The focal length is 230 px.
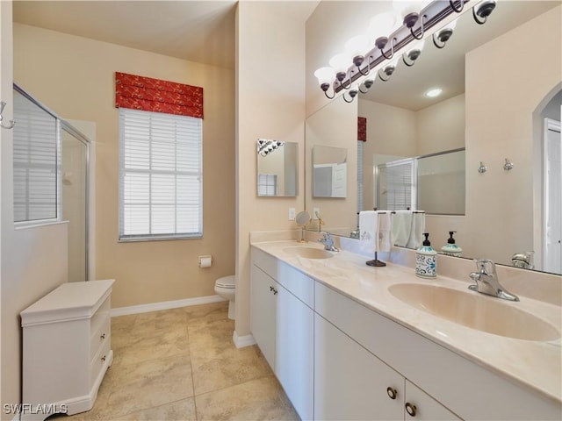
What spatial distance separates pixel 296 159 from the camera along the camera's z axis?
2.17 metres

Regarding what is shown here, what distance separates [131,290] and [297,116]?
252 cm

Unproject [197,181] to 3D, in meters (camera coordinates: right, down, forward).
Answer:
(-1.01, -0.35, 2.83)

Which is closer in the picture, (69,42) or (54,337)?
(54,337)

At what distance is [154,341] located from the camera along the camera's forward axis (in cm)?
201

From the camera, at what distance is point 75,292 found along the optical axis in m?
1.50

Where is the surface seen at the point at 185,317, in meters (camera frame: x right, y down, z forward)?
(-0.99, 1.12, 2.45)

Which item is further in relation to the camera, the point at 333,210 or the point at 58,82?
the point at 58,82

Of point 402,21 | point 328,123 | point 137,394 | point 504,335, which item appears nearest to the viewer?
point 504,335

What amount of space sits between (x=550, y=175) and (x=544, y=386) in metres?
0.74

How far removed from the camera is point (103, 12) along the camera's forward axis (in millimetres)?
2082

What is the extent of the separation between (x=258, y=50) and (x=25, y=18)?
7.16 feet

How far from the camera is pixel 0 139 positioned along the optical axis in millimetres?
1132

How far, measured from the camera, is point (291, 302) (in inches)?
50.6

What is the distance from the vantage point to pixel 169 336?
6.86 ft

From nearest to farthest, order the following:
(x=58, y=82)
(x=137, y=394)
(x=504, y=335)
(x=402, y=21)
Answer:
(x=504, y=335) < (x=402, y=21) < (x=137, y=394) < (x=58, y=82)

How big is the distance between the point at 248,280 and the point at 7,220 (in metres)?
1.46

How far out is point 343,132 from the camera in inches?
70.6

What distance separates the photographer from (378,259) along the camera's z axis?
54.7 inches

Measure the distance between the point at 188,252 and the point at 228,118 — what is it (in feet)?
5.59

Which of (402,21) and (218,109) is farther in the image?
(218,109)

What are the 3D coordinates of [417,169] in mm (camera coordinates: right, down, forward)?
(719, -215, 1235)

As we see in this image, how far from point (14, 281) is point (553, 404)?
201 centimetres
